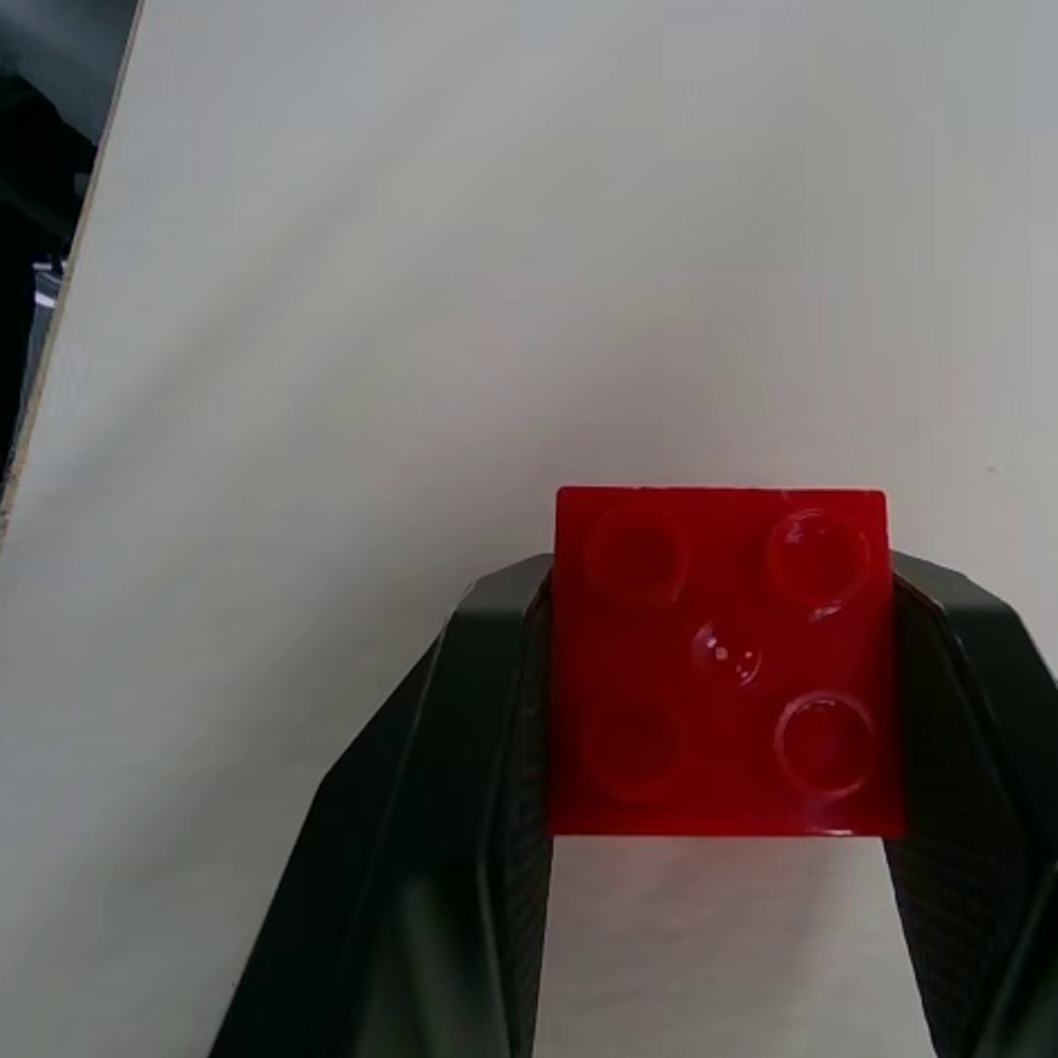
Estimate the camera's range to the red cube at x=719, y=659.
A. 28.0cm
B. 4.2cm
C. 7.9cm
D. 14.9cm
C
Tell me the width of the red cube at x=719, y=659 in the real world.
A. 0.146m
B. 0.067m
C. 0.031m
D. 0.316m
C
